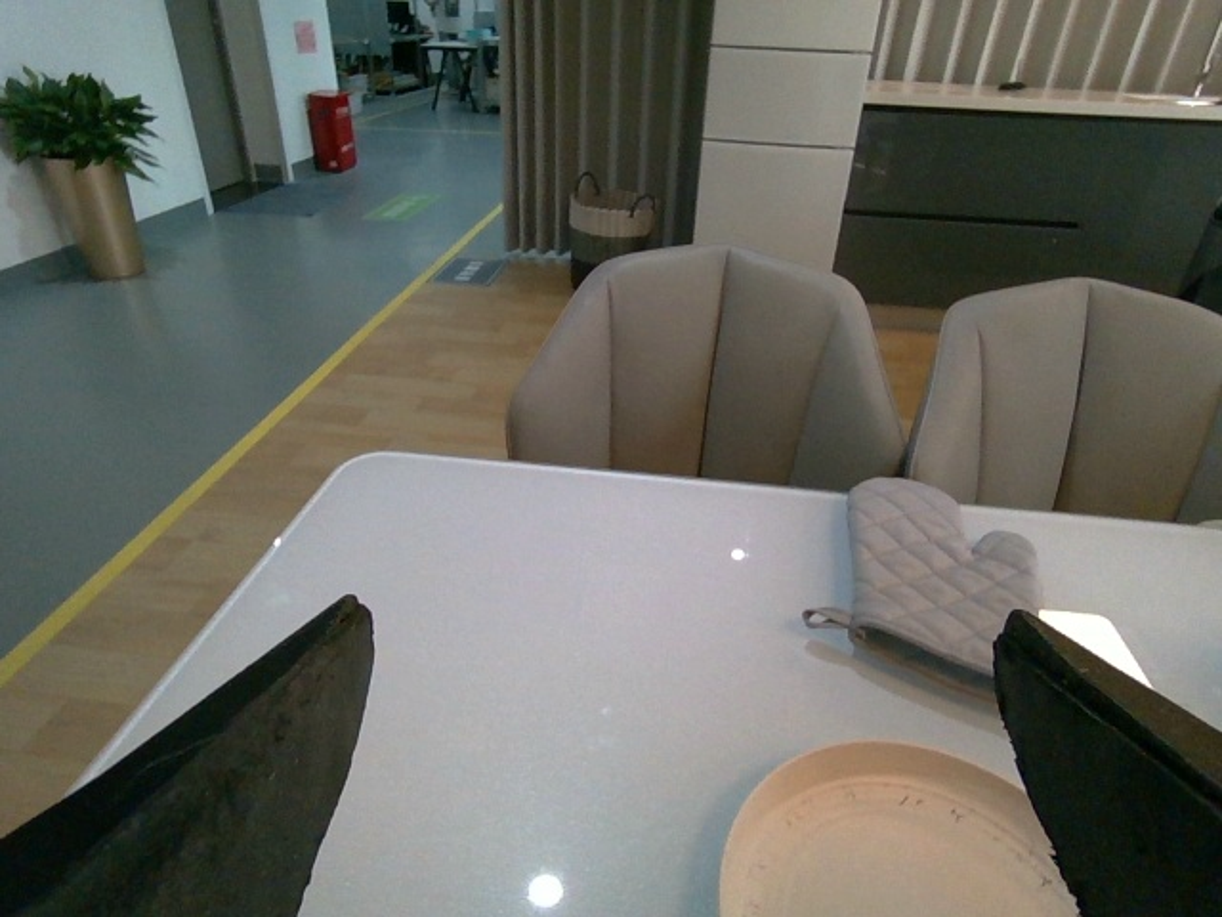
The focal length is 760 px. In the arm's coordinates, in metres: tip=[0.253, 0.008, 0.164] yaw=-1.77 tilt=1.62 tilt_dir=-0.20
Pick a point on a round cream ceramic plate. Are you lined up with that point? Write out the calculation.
Round cream ceramic plate: at (898, 841)
Going straight down, the gripper lands: below the image
Gap right in the image: about 0.166 m
Gap up in the image: about 0.207 m
Image right, in the arm's axes = (cos(yaw), sin(yaw)) = (cos(-1.77), sin(-1.77)) = (-0.198, -0.980)
Image up, in the arm's axes = (-sin(yaw), cos(yaw)) = (0.980, -0.198)
Move = gap right * image right + gap up * image up = 0.166 * (-0.198, -0.980) + 0.207 * (0.980, -0.198) = (0.170, -0.204) m
Target = tip + move = (0.253, 0.008) + (0.170, -0.204) = (0.423, -0.196) m
Length of the move = sqrt(0.170^2 + (-0.204)^2) = 0.266 m
Lined up (within 0.02 m)? 0.266 >= 0.02, so no
